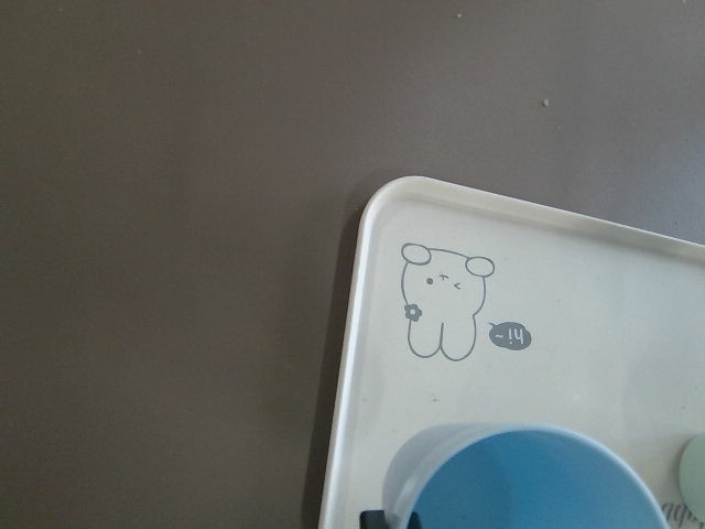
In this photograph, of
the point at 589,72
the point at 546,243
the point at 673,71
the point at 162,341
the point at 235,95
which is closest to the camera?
the point at 162,341

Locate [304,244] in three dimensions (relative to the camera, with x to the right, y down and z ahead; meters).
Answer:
(-0.026, -0.012, 0.274)

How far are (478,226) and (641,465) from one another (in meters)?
0.181

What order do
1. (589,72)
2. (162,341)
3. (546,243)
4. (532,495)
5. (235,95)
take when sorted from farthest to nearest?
(589,72), (546,243), (235,95), (162,341), (532,495)

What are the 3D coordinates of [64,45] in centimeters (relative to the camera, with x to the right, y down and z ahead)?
(-14.3, -11.0, 25.2)

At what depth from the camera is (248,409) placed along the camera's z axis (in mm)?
253

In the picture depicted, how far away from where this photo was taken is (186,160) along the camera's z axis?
26.2cm

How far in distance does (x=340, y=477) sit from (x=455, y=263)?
13.3 centimetres

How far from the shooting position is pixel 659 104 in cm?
36.9

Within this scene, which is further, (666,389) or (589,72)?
(589,72)

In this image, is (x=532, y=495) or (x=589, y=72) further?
(x=589, y=72)

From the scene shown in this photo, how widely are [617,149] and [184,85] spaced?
0.282 meters

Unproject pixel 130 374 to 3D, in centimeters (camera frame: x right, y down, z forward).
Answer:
(-10.4, 5.0, 23.9)

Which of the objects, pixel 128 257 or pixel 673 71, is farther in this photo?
pixel 673 71

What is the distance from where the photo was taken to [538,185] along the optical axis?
0.326 metres

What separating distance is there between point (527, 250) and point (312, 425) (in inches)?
6.52

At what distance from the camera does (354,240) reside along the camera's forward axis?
11.14 inches

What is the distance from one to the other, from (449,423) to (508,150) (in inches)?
6.73

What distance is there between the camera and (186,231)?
0.842 ft

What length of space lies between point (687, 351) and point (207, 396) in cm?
30.9

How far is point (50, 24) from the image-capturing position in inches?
9.90

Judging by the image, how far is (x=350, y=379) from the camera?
26.8 cm

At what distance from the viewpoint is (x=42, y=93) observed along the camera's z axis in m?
0.246
